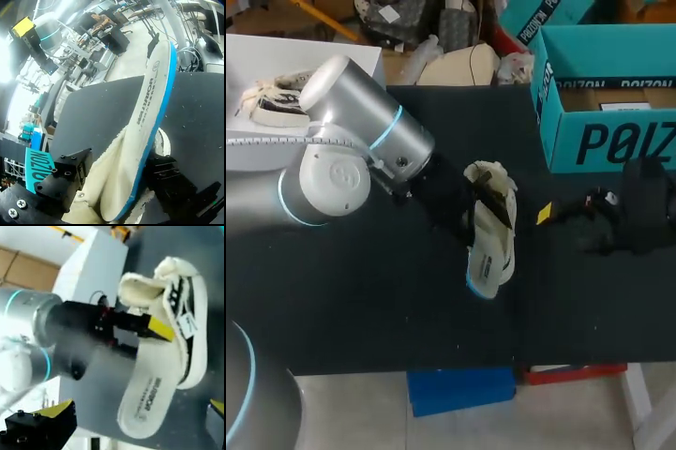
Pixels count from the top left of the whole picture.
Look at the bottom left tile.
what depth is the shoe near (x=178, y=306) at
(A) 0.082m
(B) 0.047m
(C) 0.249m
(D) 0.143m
(C)
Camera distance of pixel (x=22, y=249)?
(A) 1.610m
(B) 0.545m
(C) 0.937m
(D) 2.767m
(A)
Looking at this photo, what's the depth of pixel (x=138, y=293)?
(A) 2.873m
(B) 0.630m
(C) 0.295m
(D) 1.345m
(C)
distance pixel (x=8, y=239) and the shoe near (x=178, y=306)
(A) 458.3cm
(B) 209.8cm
(B)
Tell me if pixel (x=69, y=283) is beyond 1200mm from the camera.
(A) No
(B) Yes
(A)
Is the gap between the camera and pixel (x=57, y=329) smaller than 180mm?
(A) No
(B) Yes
(A)
